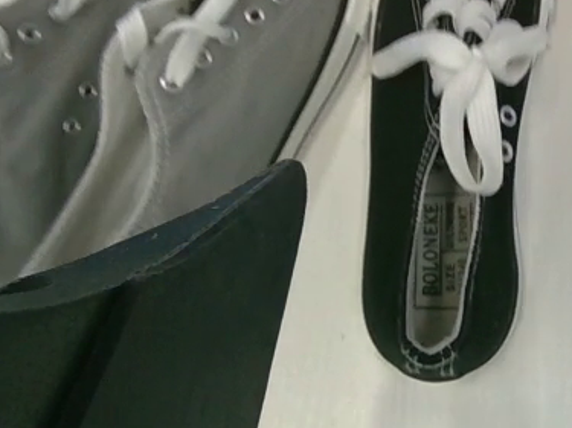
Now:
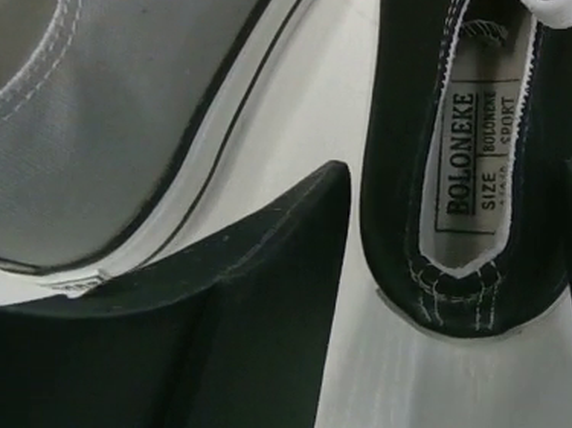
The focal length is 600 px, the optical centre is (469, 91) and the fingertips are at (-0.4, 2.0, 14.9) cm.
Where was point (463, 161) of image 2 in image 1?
[432, 255]
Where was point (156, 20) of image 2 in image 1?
[215, 167]
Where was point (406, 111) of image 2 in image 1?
[392, 236]
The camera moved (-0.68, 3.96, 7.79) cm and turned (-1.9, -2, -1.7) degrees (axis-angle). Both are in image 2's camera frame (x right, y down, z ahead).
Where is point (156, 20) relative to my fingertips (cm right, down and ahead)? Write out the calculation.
Same point in image 1: (215, 167)
Lens distortion: small
Corrected for the turn = (215, 167) rotated by (1.9, 2, 1.7) degrees = (238, 139)
Parallax in y = 139 − 20 = 119 px
Pixels from centre = 139 − 91 = 48 px
Depth = (focal length × move down − pixels from centre × move ahead) / parallax = (600 × 3.96 − 48 × 7.79) / 119 = (2376 − 373.92) / 119 = 2002.08 / 119 = 16.8 cm
Right of the camera = (x − centre x) × depth / focal length = (156 − 469) × 16.8 / 600 = -8.8 cm
Down from the camera = (y − centre y) × depth / focal length = (20 − 91) × 16.8 / 600 = -2.0 cm
Offset = (right, down, depth) − fingertips = (-8.8, -2.0, 16.8) − (-0.4, 2.0, 14.9) = (-8.4, -4.0, 1.9) cm
Between the fingers? no
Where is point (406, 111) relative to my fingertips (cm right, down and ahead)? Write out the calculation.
Same point in image 1: (392, 236)
Lens distortion: small
Corrected for the turn = (392, 236) rotated by (1.9, 2, 1.7) degrees = (410, 213)
Parallax in y = 213 − 111 = 102 px
Pixels from centre = 213 − 91 = 122 px
Depth = (focal length × move down − pixels from centre × move ahead) / parallax = (600 × 3.96 − 122 × 7.79) / 102 = (2376 − 950.38) / 102 = 1425.62 / 102 = 14.0 cm
Right of the camera = (x − centre x) × depth / focal length = (406 − 469) × 14.0 / 600 = -1.5 cm
Down from the camera = (y − centre y) × depth / focal length = (111 − 91) × 14.0 / 600 = 0.5 cm
Offset = (right, down, depth) − fingertips = (-1.5, 0.5, 14.0) − (-0.4, 2.0, 14.9) = (-1.1, -1.5, -0.9) cm
Between the fingers? maybe
